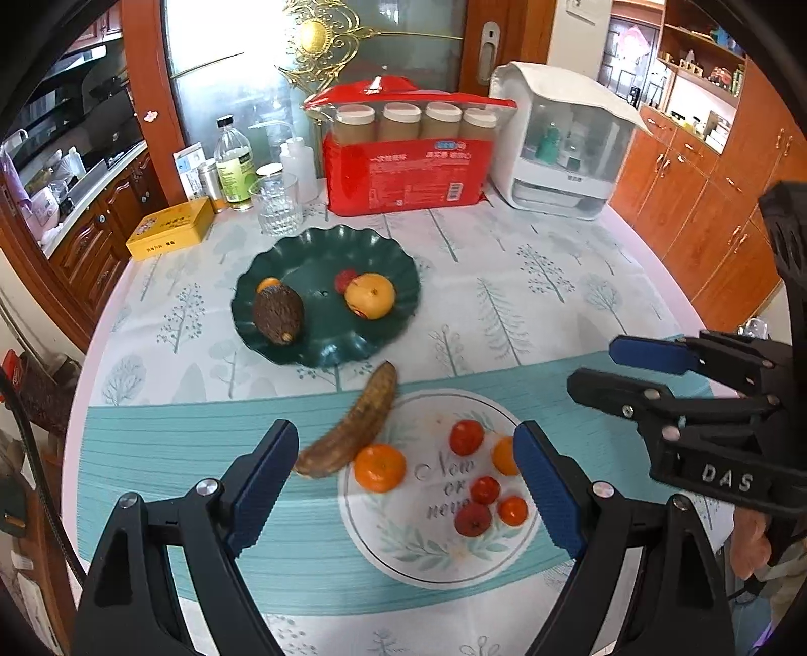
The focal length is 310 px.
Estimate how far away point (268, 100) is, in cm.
44.6
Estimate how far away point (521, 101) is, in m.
0.375
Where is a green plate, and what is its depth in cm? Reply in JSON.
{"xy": [306, 260], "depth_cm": 42.4}
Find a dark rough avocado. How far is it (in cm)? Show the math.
Position in the image: (278, 315)
Opposite edges: (260, 332), (298, 294)
Apparent span = √((298 - 260)² + (332 - 294)²) = 54 px
Actual span ≈ 5.8 cm
Distance from the camera = focal length × actual span / apparent span = 310 × 5.8 / 54 = 33.3 cm
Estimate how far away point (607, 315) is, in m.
0.401
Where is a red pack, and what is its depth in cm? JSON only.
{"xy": [402, 147], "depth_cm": 39.4}
